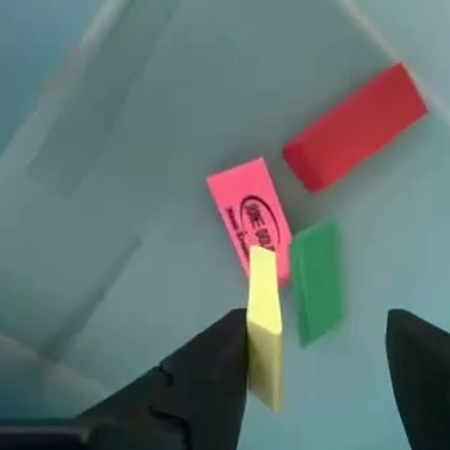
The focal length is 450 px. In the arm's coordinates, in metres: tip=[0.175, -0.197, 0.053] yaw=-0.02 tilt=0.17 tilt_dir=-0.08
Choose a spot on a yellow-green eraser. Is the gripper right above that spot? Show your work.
Yellow-green eraser: pixel (271, 335)
Where the gripper would land: (285, 250)
Offset right in the picture ≈ -0.015 m
Offset up in the picture ≈ 0.006 m (measured in the arm's xy plane; from this camera angle, the point appears below the landing spot)
Picture right, in the arm's axes = (cos(yaw), sin(yaw)) = (cos(-0.02), sin(-0.02)) = (1.000, -0.020)
Picture up, in the arm's axes = (-sin(yaw), cos(yaw)) = (0.020, 1.000)
Move = offset right · picture right + offset up · picture up = -0.015 · (1.000, -0.020) + 0.006 · (0.020, 1.000) = (-0.015, 0.006) m
Goal = tip + move = (0.175, -0.197) + (-0.015, 0.006) = (0.160, -0.191) m
Length of the move = √((-0.015)² + 0.006²) = 0.016 m
Lined up (within 0.02 m)? 0.016 < 0.02, so yes
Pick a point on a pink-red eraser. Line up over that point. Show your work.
Pink-red eraser: pixel (382, 109)
Where the gripper would land: (285, 250)
Offset right in the picture ≈ 0.034 m
Offset up in the picture ≈ 0.049 m
Picture right, in the arm's axes = (cos(yaw), sin(yaw)) = (cos(-0.02), sin(-0.02)) = (1.000, -0.020)
Picture up, in the arm's axes = (-sin(yaw), cos(yaw)) = (0.020, 1.000)
Move = offset right · picture right + offset up · picture up = 0.034 · (1.000, -0.020) + 0.049 · (0.020, 1.000) = (0.035, 0.048) m
Goal = tip + move = (0.175, -0.197) + (0.035, 0.048) = (0.210, -0.149) m
Length of the move = √(0.035² + 0.048²) = 0.059 m
Already lined up (within 0.02 m)? 0.059 ≥ 0.02, so no
